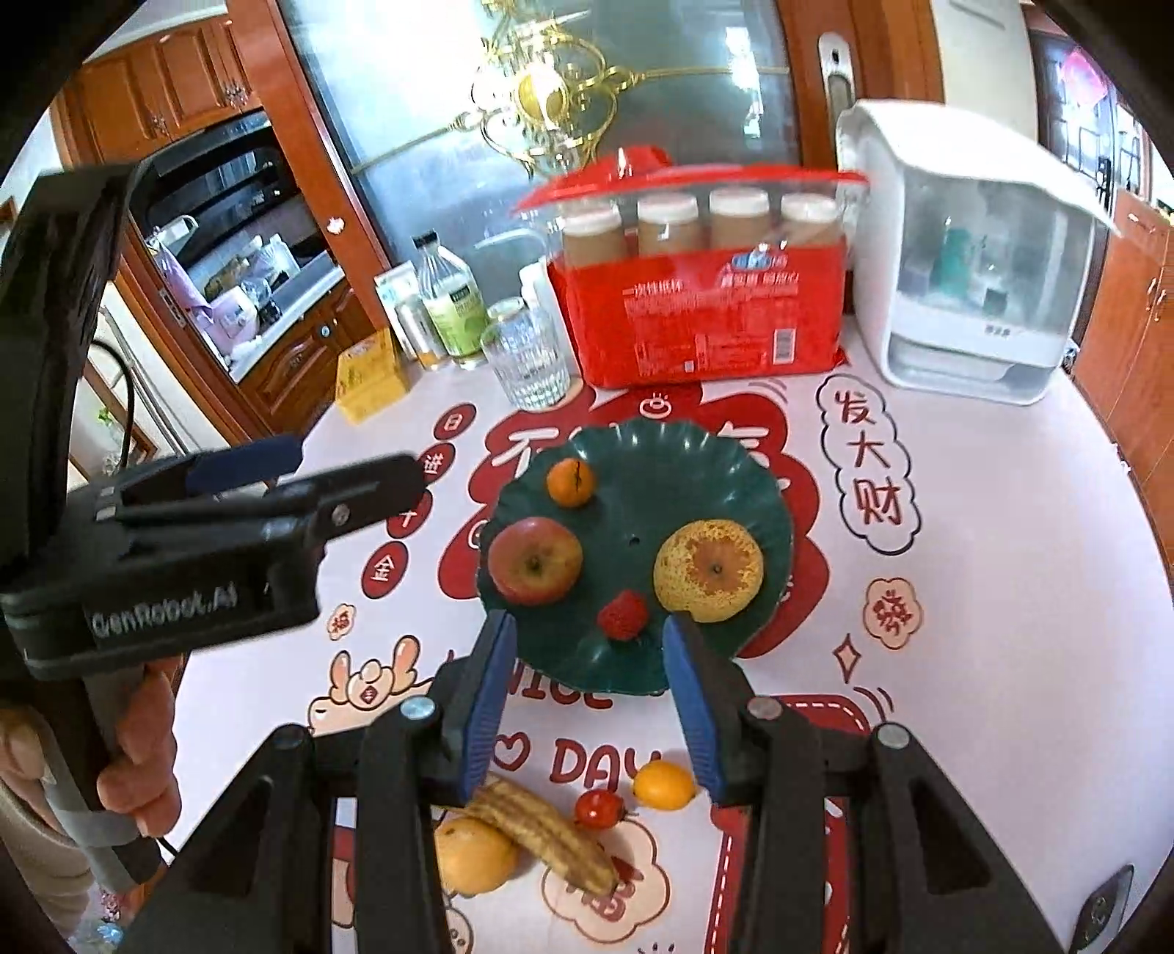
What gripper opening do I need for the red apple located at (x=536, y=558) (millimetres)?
66 mm
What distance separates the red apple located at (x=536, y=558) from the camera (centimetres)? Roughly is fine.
It's roughly 30 cm from the lens.
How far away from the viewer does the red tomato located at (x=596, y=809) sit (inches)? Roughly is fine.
Maybe 9 in.
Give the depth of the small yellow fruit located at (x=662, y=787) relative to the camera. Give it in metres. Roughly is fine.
It's 0.22 m away.
